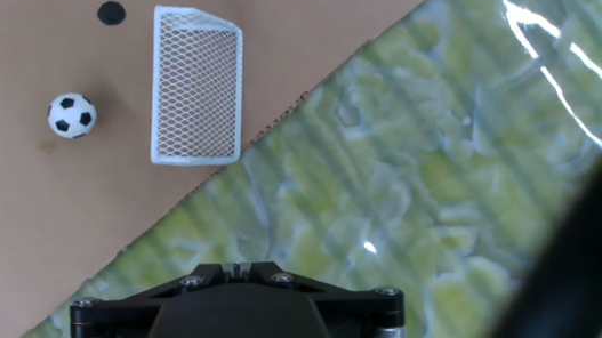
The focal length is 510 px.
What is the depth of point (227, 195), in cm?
43.3
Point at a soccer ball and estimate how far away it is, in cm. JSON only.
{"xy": [72, 113], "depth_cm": 39.5}
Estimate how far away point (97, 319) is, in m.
0.13
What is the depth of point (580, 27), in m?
0.43
